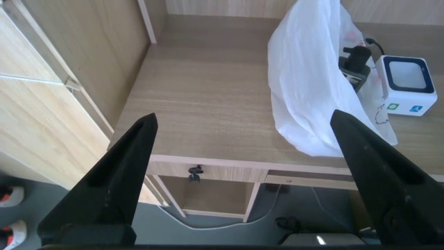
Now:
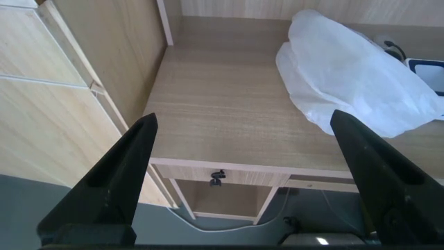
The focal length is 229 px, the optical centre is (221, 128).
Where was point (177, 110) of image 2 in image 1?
[157, 106]
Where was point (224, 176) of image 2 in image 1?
[201, 171]
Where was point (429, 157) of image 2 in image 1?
[402, 152]
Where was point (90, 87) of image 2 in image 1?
[65, 83]
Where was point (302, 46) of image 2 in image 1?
[278, 43]
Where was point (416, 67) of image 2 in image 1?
[391, 63]
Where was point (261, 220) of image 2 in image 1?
[250, 217]
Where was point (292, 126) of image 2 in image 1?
[269, 121]
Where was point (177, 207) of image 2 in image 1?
[167, 205]
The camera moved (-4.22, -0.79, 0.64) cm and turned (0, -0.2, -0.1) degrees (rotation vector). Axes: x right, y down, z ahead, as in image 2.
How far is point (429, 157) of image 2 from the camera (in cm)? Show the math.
Same point in image 1: (402, 152)
Lens distortion: small
Without the rotation = (402, 152) rotated by (0, 0.2, 0.1) degrees = (403, 152)
Disparity in x = 403 - 429 = -26 px
Pixels from centre = 403 - 221 = 182 px
Depth = (focal length · move right - pixels from centre · move ahead) / disparity = (229 · (-4.22) - 182 · 0.64) / (-26) = (-966.38 - 116.48) / (-26) = -1082.86 / (-26) = 41.6 cm
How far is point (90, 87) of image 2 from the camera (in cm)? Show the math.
Same point in image 1: (65, 83)
Lens distortion: small
Without the rotation = (65, 83) rotated by (0, 0.2, 0.1) degrees = (66, 83)
Disparity in x = 66 - 90 = -24 px
Pixels from centre = 66 - 221 = -155 px
Depth = (focal length · move right - pixels from centre · move ahead) / disparity = (229 · (-4.22) - (-155) · 0.64) / (-24) = (-966.38 - (-99.2)) / (-24) = -867.18 / (-24) = 36.1 cm
